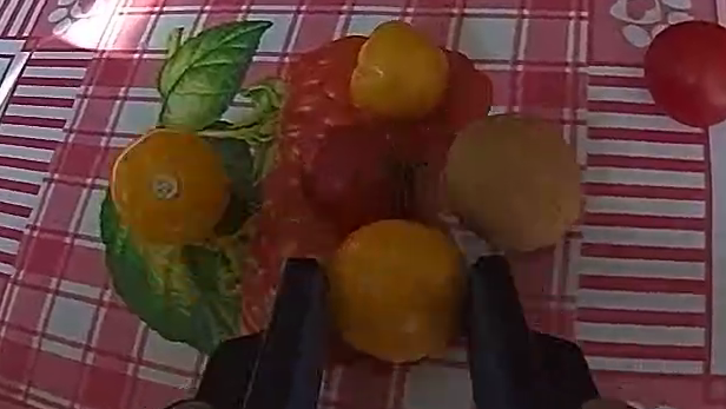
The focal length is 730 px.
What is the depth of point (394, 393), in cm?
12.3
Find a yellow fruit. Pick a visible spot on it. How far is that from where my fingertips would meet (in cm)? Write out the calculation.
Where the fingertips would meet: pixel (397, 300), depth ~ 12.9 cm
Yellow fruit: pixel (394, 276), depth ~ 11.5 cm
Forward = object depth - fingertip depth = 11.5 - 12.9 = -1.4 cm
Right of the fingertips ~ -0.1 cm
Down from the fingertips ~ -0.8 cm
Distance = sqrt(forward**2 + right**2 + down**2) = sqrt((-1.4)**2 + (-0.1)**2 + (-0.8)**2) = 1.6 cm
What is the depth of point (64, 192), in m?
0.162
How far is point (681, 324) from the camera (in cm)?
11.9
